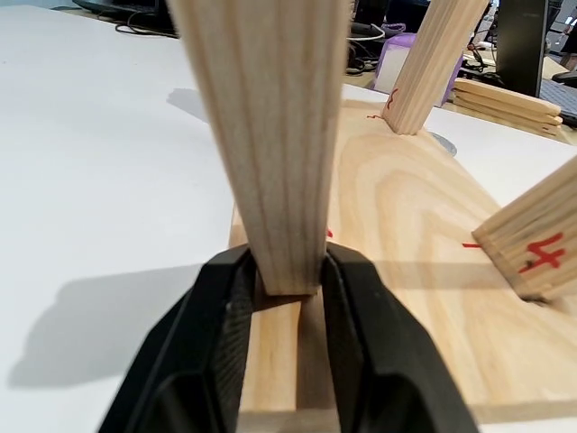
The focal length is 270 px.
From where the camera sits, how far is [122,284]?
115 millimetres

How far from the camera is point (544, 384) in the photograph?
8.8 centimetres

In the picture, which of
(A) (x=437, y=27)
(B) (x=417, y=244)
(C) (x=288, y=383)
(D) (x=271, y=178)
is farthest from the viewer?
(A) (x=437, y=27)

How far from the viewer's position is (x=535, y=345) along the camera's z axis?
9.7 cm

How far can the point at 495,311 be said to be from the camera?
0.105 meters

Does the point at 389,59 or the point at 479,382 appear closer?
the point at 479,382

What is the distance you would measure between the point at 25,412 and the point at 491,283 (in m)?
0.171

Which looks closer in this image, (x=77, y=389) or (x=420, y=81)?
(x=77, y=389)

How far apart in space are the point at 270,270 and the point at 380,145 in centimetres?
15.0

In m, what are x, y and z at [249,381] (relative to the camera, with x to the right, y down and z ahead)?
(-0.011, 0.044, 0.081)

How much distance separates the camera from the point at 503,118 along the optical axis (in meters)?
0.367

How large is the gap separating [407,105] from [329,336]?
7.53 inches

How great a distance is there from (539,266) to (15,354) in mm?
191

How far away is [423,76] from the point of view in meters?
0.181

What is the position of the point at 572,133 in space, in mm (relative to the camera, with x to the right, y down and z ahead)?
(394, -138, 371)

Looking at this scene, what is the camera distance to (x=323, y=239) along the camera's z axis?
7.8 cm

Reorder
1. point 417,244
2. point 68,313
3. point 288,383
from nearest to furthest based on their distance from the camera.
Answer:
point 288,383, point 68,313, point 417,244

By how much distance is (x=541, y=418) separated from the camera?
8.6cm

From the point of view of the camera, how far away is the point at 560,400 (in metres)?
0.085

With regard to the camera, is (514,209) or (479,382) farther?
(514,209)

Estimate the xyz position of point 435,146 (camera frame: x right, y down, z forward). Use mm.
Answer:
(115, -67, 214)

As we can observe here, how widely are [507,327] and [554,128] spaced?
15.65 inches
